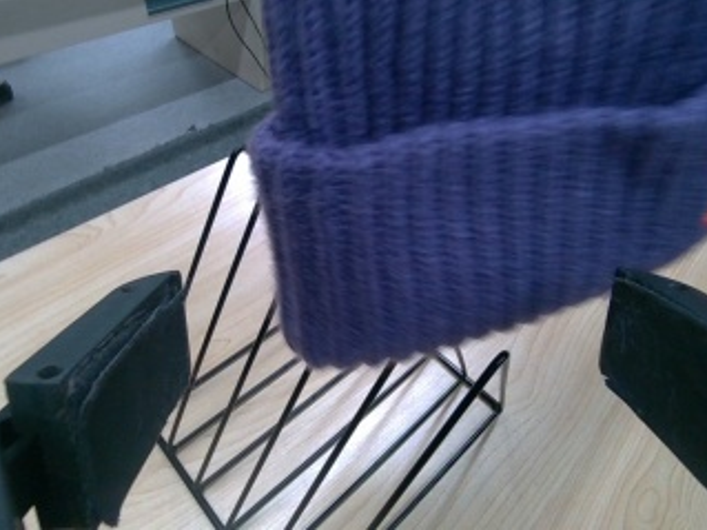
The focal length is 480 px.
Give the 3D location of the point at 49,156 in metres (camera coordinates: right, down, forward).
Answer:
(-0.875, -0.313, 1.358)

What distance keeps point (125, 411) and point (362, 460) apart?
0.271 metres

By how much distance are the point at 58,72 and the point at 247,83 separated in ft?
2.144

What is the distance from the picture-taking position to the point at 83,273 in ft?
1.286

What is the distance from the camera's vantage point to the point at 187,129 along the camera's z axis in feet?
4.909

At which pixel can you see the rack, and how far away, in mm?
(340, 431), 322 mm

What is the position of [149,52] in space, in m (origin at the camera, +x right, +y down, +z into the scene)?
(-0.775, -0.809, 1.801)

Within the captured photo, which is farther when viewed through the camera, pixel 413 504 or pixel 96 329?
pixel 413 504

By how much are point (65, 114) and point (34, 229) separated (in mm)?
510

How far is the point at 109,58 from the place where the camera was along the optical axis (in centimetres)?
174.1

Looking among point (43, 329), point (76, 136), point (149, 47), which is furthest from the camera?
point (149, 47)

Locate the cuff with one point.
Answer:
(493,231)

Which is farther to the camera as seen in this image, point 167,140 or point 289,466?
point 167,140

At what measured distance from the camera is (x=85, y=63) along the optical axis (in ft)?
5.610

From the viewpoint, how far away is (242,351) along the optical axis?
13.98 inches

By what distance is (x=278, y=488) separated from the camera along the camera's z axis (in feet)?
0.972

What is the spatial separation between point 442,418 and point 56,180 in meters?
1.340

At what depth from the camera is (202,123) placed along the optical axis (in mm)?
1529

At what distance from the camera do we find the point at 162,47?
6.021ft
